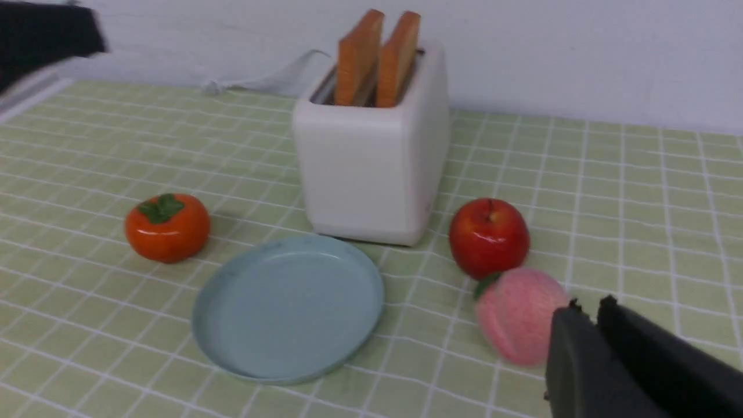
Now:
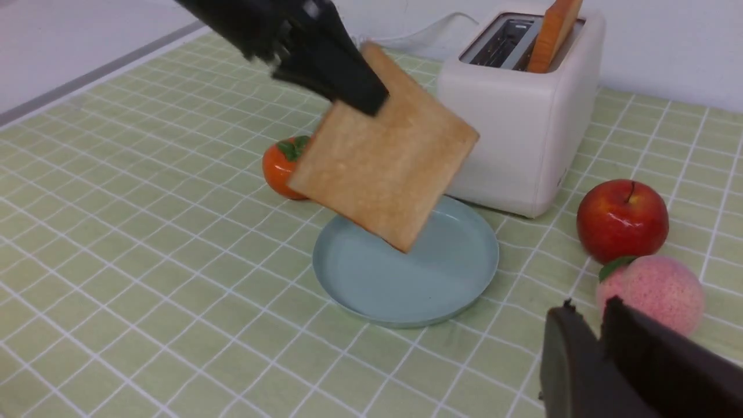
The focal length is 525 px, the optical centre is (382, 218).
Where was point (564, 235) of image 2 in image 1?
[442, 258]
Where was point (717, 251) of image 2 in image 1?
[578, 252]
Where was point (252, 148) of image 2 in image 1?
[116, 213]
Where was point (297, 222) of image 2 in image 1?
[172, 287]
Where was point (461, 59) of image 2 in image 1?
[312, 101]
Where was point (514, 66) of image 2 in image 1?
[365, 102]
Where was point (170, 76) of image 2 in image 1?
[16, 144]
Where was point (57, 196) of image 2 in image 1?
out of view
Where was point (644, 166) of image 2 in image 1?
[504, 180]
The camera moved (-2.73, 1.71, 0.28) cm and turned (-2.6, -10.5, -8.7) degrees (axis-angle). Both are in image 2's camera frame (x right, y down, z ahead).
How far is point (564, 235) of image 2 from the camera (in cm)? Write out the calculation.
Same point in image 1: (442, 258)
Lens distortion: small
With the camera's turn undone = (442, 258) rotated by (2.6, 10.5, 8.7) degrees = (537, 252)
Disparity in x = 537 - 564 = -27 px
Pixels from centre = 537 - 382 = 155 px
Depth = (focal length * move right - pixels from centre * move ahead) / disparity = (525 * (-2.73) - 155 * 0.28) / (-27) = (-1433.25 - 43.4) / (-27) = -1476.65 / (-27) = 54.7 cm
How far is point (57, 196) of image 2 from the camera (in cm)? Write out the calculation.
Same point in image 1: out of view, so can't triangulate
Depth ≈ 71.4 cm
